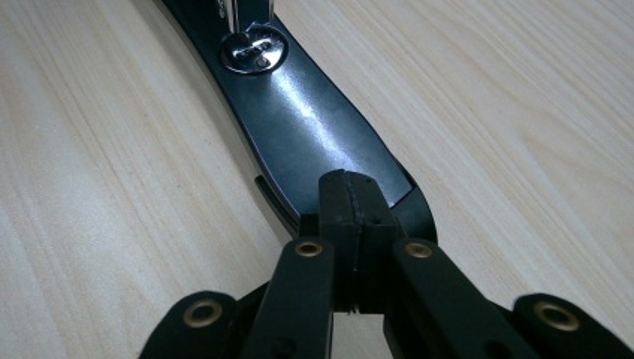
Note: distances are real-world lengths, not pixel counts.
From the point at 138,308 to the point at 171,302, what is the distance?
1.1cm

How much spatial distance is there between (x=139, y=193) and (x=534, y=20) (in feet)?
0.755

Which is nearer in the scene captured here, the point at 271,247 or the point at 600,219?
the point at 271,247

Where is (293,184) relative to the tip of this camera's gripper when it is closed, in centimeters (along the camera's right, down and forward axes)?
(-1.7, -0.5, 0.4)

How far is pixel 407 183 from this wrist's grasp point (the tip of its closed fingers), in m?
0.028

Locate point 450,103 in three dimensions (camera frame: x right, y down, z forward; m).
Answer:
(0.066, -0.037, 0.159)

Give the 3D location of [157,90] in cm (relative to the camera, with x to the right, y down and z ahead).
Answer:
(-6.8, -3.8, 13.9)

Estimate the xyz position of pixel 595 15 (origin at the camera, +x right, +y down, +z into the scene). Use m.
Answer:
(0.173, -0.101, 0.200)

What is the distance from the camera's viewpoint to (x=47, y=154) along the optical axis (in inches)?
4.86

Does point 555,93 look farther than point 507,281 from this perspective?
Yes

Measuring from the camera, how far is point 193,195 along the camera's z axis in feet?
0.412

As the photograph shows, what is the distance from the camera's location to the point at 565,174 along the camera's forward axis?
15.4 centimetres

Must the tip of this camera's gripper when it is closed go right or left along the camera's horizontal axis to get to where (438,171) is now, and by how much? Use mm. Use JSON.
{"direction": "right", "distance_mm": 46}

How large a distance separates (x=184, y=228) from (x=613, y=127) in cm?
21.5

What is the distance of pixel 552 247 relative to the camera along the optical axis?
13.9 cm

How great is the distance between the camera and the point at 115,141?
5.08 inches

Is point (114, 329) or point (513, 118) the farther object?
point (513, 118)

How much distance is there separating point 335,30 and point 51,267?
0.513ft

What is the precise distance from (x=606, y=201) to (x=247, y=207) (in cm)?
16.5

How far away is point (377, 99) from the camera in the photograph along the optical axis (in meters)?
0.154

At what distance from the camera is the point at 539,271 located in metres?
0.134

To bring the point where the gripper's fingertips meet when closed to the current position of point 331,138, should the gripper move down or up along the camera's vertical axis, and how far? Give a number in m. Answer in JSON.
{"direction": "up", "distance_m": 0.022}

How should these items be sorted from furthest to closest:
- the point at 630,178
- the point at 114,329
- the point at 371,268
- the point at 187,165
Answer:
the point at 630,178, the point at 187,165, the point at 114,329, the point at 371,268

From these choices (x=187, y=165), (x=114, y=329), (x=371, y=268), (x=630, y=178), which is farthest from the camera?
(x=630, y=178)

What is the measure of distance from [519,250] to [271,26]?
0.143 m

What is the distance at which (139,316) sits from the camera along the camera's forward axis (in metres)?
0.109

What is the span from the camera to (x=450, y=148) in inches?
5.89
